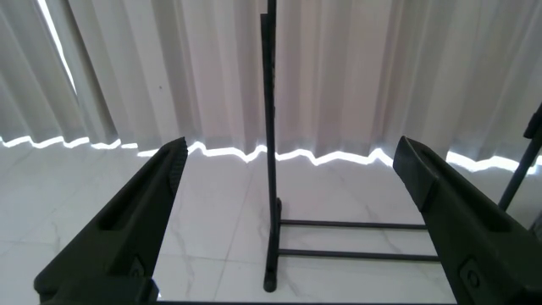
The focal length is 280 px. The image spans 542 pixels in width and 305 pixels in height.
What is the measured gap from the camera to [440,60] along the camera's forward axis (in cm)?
109.0

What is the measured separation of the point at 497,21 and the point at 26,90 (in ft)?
6.957

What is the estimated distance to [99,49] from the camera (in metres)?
1.236

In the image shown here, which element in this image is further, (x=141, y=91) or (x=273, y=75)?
(x=141, y=91)

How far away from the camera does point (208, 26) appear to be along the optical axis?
44.74 inches

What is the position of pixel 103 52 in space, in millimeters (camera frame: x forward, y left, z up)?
(1244, 740, 464)

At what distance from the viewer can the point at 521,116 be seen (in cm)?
116.7

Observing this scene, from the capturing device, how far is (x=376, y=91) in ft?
3.871

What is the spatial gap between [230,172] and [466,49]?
1104 mm

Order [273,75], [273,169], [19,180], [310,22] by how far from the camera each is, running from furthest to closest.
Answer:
[19,180] > [310,22] > [273,169] > [273,75]

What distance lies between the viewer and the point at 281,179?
4.148 ft

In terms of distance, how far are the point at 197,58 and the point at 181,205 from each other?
0.640 metres

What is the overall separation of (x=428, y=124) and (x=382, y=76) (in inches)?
12.64

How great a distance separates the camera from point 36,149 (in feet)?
4.967

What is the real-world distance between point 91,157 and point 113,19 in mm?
712

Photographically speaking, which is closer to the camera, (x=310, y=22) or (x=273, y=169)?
(x=273, y=169)

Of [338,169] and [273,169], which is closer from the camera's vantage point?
[273,169]

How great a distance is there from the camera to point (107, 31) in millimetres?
1182

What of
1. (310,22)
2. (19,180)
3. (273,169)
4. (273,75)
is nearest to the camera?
(273,75)

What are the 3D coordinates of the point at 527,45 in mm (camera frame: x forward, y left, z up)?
(1030, -996, 417)

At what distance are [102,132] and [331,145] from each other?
1200 millimetres

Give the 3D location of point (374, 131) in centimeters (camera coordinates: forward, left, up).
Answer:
(128.5, -51.0, 10.7)

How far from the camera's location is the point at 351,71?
1164mm
